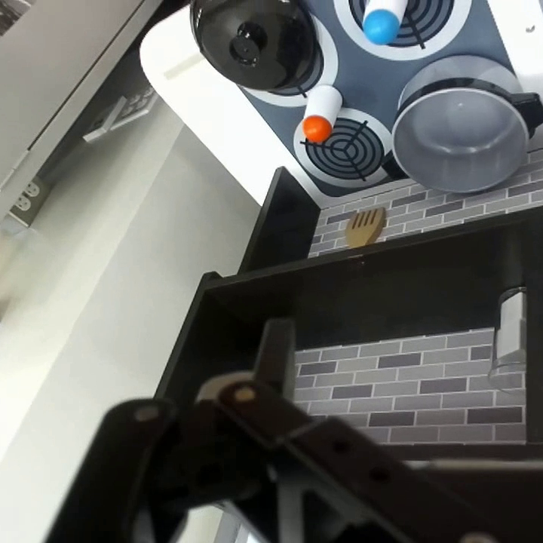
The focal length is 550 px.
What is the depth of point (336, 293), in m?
0.49
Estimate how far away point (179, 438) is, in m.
0.11
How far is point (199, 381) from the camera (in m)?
0.50
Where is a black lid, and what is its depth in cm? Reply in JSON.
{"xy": [256, 38], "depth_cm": 51.7}
